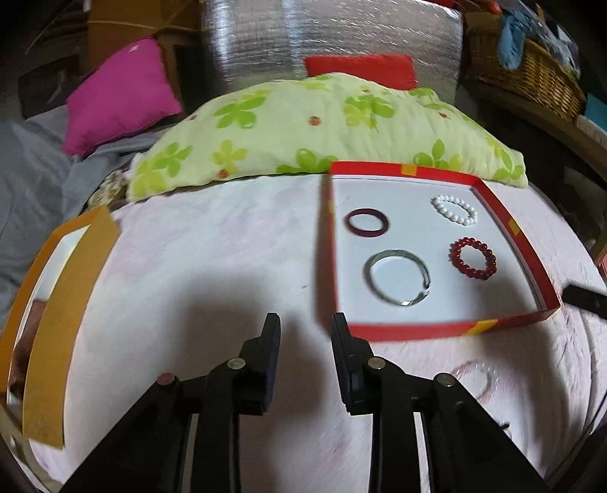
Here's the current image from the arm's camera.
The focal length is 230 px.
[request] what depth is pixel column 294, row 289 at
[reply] about 8 inches
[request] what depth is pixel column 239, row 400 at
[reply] about 3 inches
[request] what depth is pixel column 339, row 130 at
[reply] about 13 inches
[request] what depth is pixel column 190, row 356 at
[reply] about 7 inches
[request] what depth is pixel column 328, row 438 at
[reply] about 5 inches
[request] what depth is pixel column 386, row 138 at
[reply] about 13 inches
